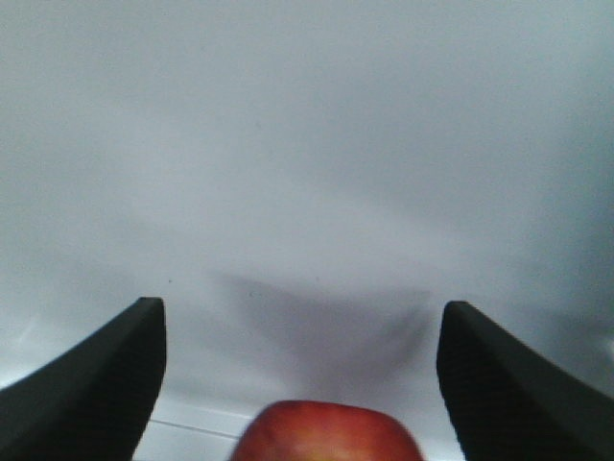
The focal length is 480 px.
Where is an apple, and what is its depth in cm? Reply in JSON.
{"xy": [326, 433], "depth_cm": 14.8}
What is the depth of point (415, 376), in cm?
17.2
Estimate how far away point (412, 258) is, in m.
0.156
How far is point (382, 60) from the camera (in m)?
0.137
